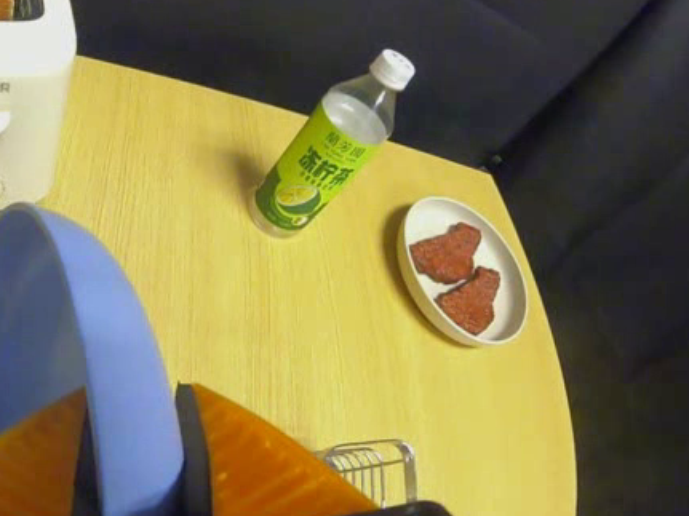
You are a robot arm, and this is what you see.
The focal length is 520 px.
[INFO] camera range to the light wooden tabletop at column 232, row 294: 415 mm
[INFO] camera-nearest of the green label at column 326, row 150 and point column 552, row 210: the green label at column 326, row 150
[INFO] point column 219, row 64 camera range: 601 mm
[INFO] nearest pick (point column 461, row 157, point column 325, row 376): point column 325, row 376
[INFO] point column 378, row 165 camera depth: 629 mm
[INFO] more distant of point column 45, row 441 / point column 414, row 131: point column 414, row 131
